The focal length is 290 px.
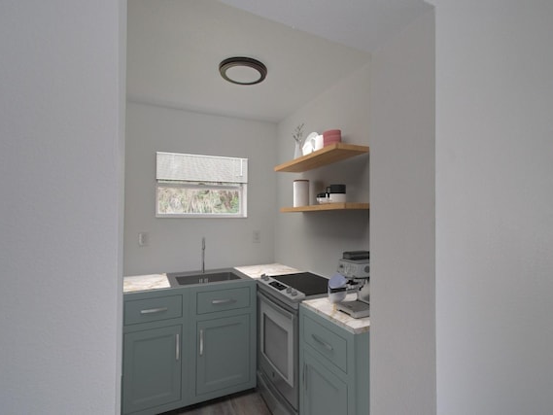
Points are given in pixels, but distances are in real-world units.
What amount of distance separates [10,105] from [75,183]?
15cm

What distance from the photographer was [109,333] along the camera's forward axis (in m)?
0.52

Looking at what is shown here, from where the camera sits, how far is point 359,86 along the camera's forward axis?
2.05 metres

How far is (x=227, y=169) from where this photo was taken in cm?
301

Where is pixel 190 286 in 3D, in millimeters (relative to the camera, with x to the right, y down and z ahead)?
(-663, 605, 2224)

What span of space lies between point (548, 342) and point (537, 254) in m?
0.36

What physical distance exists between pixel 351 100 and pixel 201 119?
4.95 ft

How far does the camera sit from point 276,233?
10.4 feet

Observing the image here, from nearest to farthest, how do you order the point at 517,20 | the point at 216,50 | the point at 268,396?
the point at 517,20, the point at 216,50, the point at 268,396

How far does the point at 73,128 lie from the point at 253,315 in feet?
7.01

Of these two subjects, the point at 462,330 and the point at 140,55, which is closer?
the point at 462,330

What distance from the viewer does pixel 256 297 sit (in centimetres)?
240

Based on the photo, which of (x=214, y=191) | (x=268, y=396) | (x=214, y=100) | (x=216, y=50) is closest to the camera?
(x=216, y=50)

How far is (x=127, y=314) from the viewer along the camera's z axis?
2036mm

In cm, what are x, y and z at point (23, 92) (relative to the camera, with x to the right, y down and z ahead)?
(-42, -19, 48)

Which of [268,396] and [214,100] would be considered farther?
[214,100]

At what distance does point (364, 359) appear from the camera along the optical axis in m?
1.33

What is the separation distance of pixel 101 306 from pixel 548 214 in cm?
157

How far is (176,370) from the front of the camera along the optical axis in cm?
215

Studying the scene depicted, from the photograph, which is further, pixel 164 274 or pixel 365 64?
pixel 164 274

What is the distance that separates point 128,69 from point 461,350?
2.43 meters

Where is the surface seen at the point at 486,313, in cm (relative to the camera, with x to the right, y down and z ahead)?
(72, 36, 96)

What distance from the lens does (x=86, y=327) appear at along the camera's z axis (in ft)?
1.68
